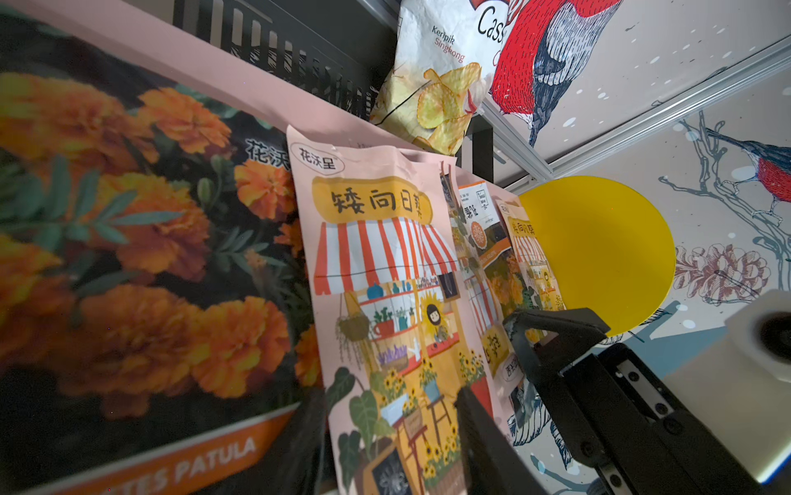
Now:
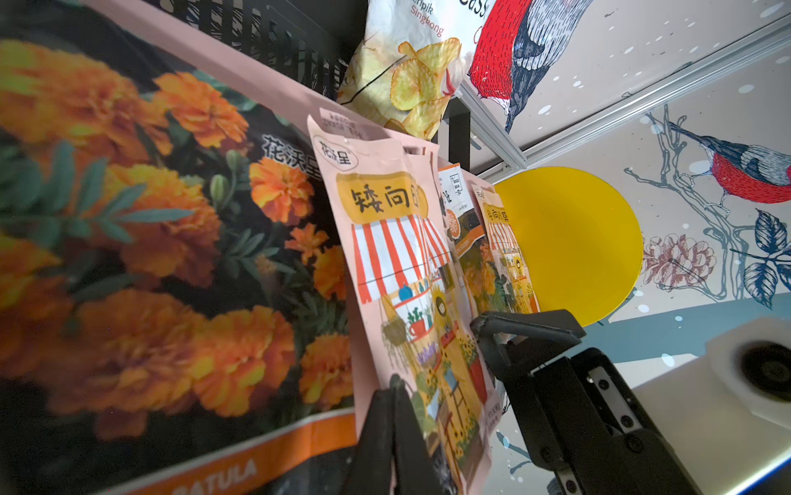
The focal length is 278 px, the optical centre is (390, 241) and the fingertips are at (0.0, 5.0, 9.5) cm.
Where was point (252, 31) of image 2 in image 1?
[299, 68]
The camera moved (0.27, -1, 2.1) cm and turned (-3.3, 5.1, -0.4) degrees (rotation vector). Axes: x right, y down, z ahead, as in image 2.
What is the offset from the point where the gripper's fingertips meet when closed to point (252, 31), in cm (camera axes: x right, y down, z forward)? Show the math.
In image 1: (299, 68)
Lens distortion: small
Without the rotation = (299, 68) rotated by (3.3, -5.1, 0.4) degrees = (268, 38)
Disparity in x = 268 - 252 = 16 px
Pixels from centre = 268 - 390 = -122 px
Depth = (focal length * move right - pixels from centre * move ahead) / disparity = (278 * 0.27 - (-122) * 2.1) / 16 = (75.06 - (-256.2)) / 16 = 331.26 / 16 = 20.7 cm
Right of the camera: about -10.3 cm
Down from the camera: about -14.7 cm
From the fingertips = (right, down, depth) - fingertips = (-10.3, -14.7, 20.7) - (0.0, 5.0, 9.5) = (-10.3, -19.7, 11.2) cm
Would the fingertips close on that exact spot? no
